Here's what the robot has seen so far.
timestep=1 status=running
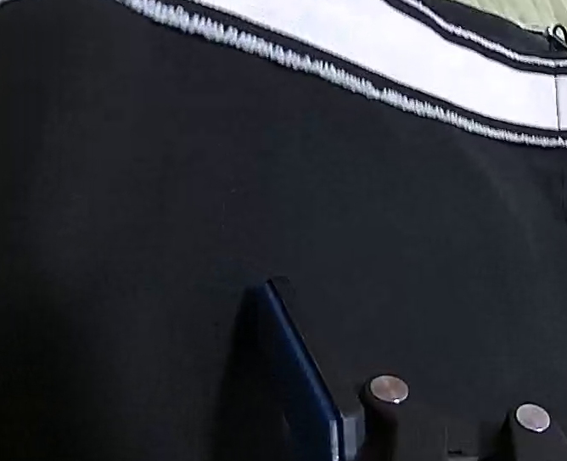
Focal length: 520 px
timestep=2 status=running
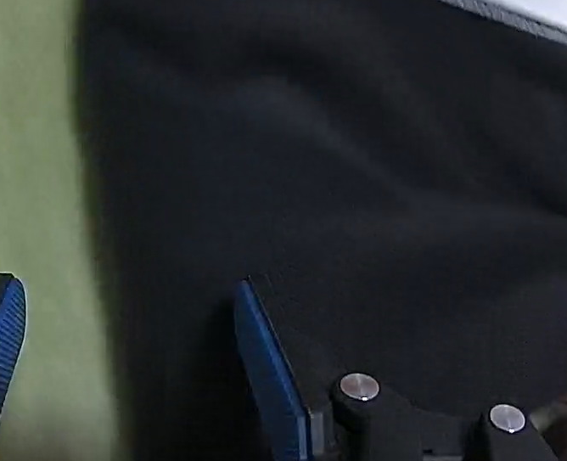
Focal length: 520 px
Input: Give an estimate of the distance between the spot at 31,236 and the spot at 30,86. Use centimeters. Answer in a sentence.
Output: The 3D distance between the spot at 31,236 and the spot at 30,86 comes to 6.2 cm.
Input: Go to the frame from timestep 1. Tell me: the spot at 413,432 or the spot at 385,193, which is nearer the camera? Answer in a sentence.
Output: For the spot at 413,432 versus the spot at 385,193, closer to the camera is the spot at 413,432.
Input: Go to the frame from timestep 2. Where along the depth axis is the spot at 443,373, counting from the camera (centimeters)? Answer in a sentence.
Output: By my estimate, the spot at 443,373 is 15.8 cm from the camera.
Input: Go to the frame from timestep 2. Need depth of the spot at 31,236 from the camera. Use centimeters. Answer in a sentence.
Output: Seen from the camera, the spot at 31,236 lies at a depth of 16.0 cm.
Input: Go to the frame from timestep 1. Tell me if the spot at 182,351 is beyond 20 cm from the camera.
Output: nope
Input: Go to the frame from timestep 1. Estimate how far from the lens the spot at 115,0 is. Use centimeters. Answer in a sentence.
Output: The image puts the spot at 115,0 at a depth of 10.9 cm.
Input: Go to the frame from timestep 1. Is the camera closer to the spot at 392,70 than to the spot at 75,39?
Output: nope
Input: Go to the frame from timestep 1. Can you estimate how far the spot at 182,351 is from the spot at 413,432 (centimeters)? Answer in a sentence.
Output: The vector from the spot at 413,432 to the spot at 182,351 has a length of 5.3 cm.
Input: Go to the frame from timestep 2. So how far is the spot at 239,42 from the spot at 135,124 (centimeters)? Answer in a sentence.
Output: Measured point to point, the spot at 239,42 and the spot at 135,124 are 5.0 cm apart.
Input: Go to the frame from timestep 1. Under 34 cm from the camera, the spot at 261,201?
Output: yep
